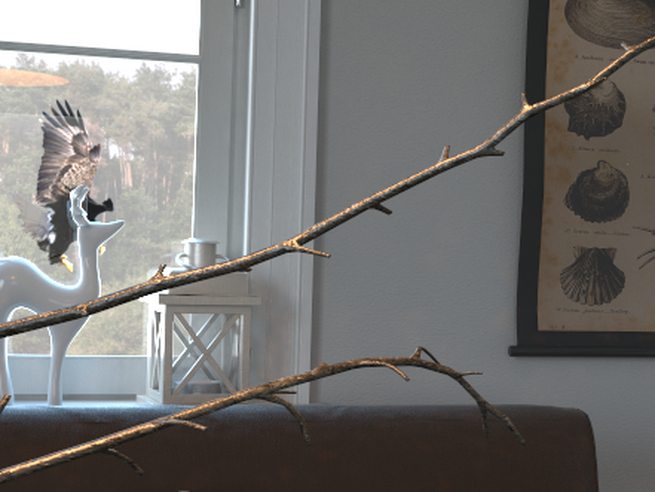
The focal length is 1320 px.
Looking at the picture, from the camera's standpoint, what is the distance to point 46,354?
8.58 ft

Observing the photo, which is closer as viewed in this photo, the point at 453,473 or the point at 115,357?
the point at 453,473

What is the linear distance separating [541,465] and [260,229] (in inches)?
31.7

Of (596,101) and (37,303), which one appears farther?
(596,101)

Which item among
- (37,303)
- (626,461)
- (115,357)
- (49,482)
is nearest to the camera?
(49,482)

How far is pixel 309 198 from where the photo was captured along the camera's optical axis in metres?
2.64

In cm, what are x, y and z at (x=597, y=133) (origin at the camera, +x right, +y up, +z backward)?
(57, 24, -276)

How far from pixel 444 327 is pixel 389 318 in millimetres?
120

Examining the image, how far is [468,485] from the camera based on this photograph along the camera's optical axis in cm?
209

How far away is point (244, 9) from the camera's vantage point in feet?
8.89

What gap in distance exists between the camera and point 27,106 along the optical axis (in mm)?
2609

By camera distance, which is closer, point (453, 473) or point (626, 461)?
point (453, 473)

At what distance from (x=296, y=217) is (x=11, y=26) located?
66 centimetres

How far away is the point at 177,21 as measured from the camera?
267 centimetres

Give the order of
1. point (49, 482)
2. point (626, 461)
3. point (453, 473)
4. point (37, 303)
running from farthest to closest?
point (626, 461) > point (37, 303) > point (453, 473) > point (49, 482)

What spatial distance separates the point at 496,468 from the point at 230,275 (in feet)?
2.15

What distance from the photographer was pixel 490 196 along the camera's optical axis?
9.03 feet

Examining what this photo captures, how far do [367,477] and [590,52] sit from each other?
3.78 ft

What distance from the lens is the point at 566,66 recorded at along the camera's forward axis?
9.01 ft

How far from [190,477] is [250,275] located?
0.70 meters

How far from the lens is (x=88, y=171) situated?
104 inches

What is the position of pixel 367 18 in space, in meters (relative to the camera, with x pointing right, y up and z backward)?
(0.08, 0.47, -2.70)

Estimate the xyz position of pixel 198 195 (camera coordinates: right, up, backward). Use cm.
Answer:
(-26, 10, -267)
